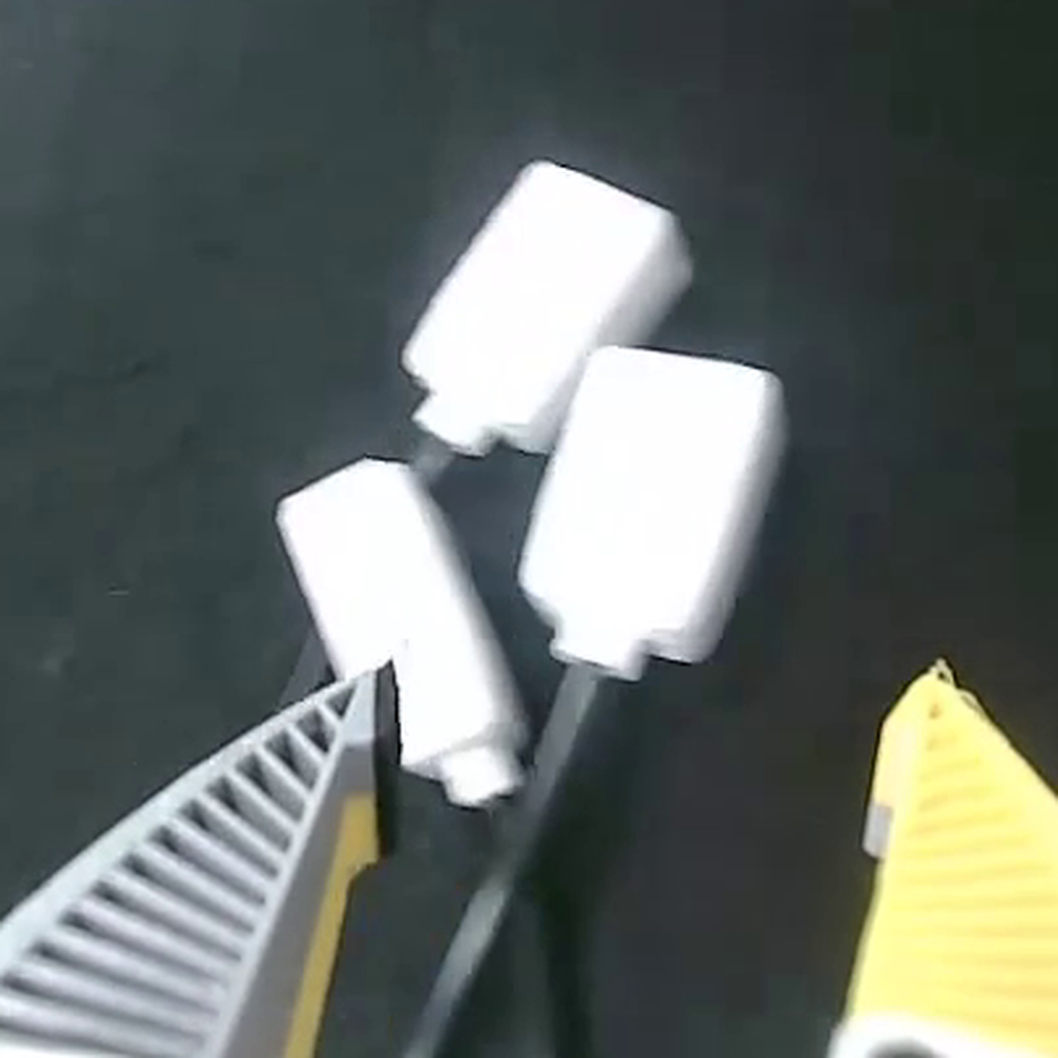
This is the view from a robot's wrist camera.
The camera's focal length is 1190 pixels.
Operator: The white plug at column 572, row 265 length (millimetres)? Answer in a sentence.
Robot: The estimate for the length of the white plug at column 572, row 265 is 59 millimetres.
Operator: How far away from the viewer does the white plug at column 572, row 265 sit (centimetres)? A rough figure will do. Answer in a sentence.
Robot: The camera is separated from the white plug at column 572, row 265 by 22 centimetres.
